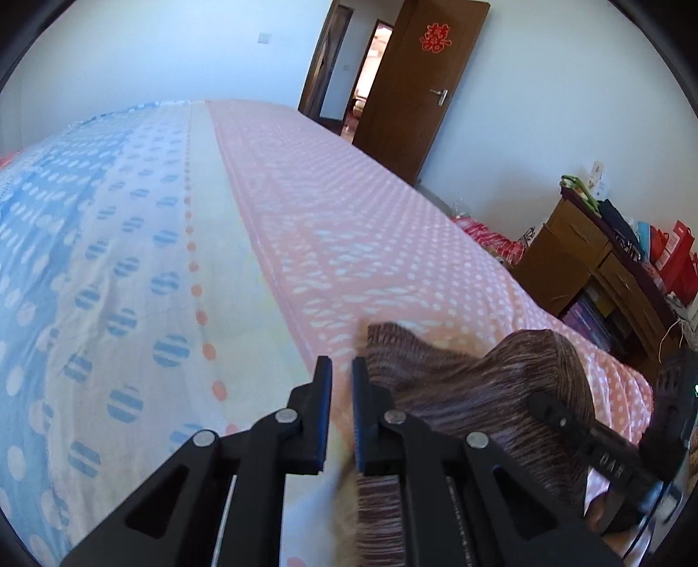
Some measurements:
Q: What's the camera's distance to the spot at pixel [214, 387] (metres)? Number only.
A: 0.156
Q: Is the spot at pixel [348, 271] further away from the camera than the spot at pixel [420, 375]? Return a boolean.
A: True
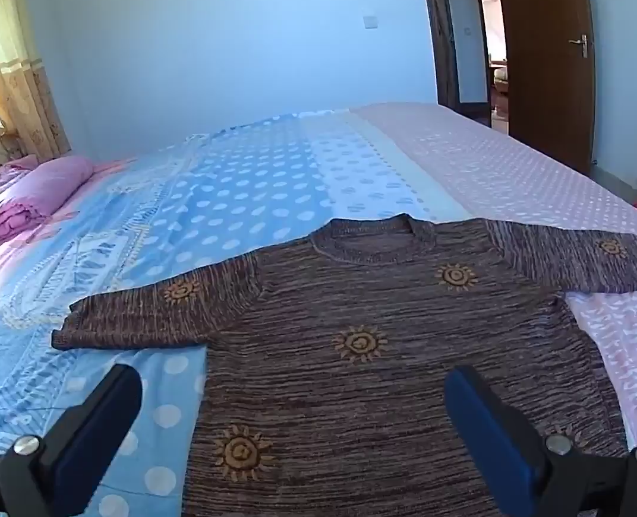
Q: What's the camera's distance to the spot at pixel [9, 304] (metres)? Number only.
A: 0.514
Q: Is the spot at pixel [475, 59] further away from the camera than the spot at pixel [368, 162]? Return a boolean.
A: True
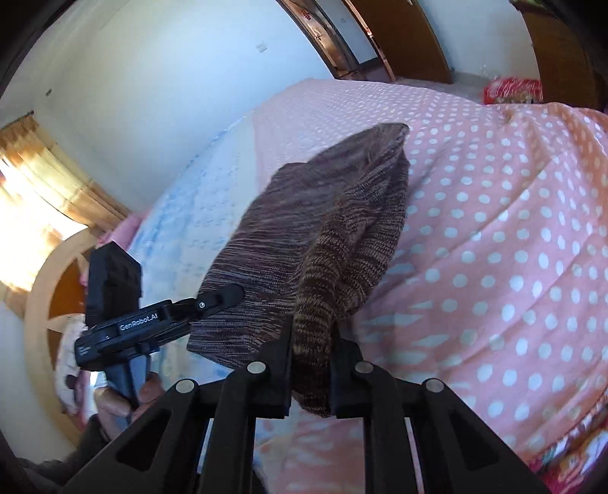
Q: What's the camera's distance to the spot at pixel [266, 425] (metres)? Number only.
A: 0.151
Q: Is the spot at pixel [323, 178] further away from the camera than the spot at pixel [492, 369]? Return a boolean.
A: True
